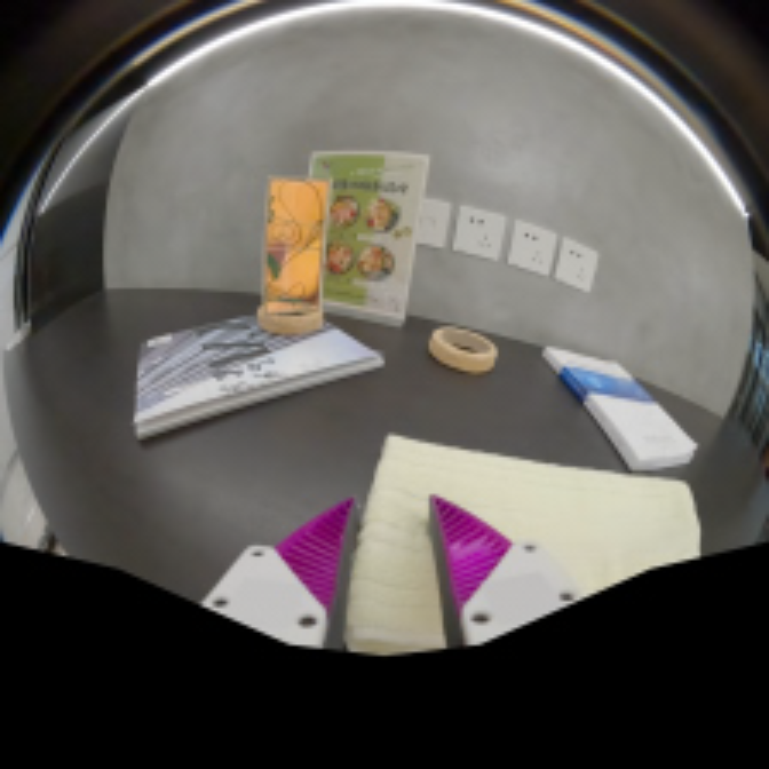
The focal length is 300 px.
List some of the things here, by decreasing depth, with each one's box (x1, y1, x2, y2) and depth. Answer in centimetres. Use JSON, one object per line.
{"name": "white wall socket", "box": [415, 199, 453, 247], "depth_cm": 47.6}
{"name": "white wall socket", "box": [453, 206, 505, 261], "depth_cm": 47.3}
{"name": "white wall socket", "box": [508, 220, 556, 275], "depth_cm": 46.5}
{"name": "white wall socket", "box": [553, 237, 597, 292], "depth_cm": 45.8}
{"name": "beige tape roll", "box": [257, 306, 323, 336], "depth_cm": 42.6}
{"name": "beige tape roll", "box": [429, 326, 498, 374], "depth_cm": 39.8}
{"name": "orange acrylic sign", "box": [261, 179, 330, 316], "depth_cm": 33.5}
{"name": "magazine", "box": [134, 316, 384, 439], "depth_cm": 30.2}
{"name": "pale yellow towel", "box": [347, 436, 700, 652], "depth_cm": 16.8}

